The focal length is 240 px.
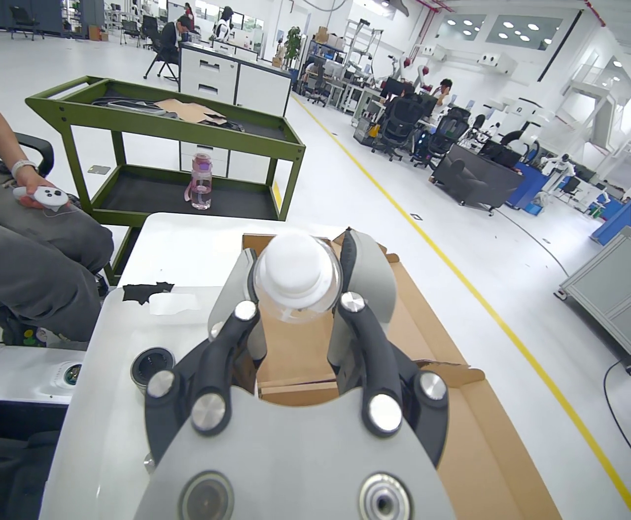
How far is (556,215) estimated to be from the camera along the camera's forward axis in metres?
4.774

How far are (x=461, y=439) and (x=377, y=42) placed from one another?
7.376m

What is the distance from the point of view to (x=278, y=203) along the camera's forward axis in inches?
76.90

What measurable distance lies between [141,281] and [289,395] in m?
0.360

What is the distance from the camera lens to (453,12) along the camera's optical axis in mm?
5029

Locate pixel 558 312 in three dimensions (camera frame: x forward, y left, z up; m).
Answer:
(1.911, -2.230, -0.559)

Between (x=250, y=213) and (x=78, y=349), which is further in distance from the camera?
(x=250, y=213)

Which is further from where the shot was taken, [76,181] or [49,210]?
[76,181]

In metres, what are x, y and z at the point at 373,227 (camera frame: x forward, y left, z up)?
(2.059, -0.571, 0.201)

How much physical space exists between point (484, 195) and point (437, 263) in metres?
2.156

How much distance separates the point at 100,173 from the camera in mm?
1649

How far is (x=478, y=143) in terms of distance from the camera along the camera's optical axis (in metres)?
3.330

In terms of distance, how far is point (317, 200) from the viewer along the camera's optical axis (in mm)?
2153

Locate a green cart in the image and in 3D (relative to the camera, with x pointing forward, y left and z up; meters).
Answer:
(162, 128), at (0.615, 0.390, 0.327)

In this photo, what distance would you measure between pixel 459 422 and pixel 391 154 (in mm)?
4386

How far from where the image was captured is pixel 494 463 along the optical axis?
356mm

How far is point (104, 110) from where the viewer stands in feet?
1.820

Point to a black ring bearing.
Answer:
(153, 366)

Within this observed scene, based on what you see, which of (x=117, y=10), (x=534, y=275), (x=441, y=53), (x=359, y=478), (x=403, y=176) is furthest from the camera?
(x=441, y=53)

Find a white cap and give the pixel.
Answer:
[297,278]
